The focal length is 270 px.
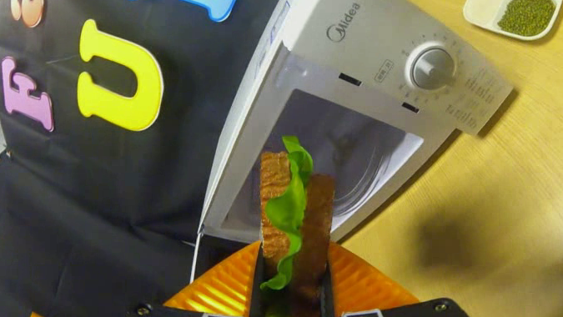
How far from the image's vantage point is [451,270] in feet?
0.787

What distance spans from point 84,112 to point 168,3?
0.453 metres

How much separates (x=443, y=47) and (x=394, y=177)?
0.212 metres

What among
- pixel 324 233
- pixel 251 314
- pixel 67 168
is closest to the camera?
pixel 251 314

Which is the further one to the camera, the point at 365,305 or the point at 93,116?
the point at 93,116

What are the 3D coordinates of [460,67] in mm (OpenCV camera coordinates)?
(155, -85, 179)

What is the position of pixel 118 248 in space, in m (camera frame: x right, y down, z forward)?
(-0.675, 0.445, 0.909)

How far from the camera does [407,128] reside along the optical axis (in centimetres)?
26.6

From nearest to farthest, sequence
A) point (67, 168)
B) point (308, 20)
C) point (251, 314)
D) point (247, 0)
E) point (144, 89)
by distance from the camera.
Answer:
point (251, 314)
point (308, 20)
point (247, 0)
point (144, 89)
point (67, 168)

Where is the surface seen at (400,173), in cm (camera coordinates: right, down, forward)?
(15.7, 2.6, 32.8)

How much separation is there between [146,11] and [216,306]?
0.662 m

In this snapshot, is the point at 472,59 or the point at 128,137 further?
the point at 128,137

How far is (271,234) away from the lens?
0.404ft

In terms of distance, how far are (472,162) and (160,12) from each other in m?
0.675

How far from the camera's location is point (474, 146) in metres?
0.260

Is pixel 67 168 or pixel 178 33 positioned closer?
pixel 178 33

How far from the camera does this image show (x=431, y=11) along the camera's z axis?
0.368 metres

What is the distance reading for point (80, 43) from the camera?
1.635 ft

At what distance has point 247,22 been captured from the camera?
507 mm

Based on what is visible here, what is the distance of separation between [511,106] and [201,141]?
711mm

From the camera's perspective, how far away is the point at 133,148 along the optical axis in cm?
74.8

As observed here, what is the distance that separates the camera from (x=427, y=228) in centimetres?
30.1

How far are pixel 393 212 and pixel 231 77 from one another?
48.3cm
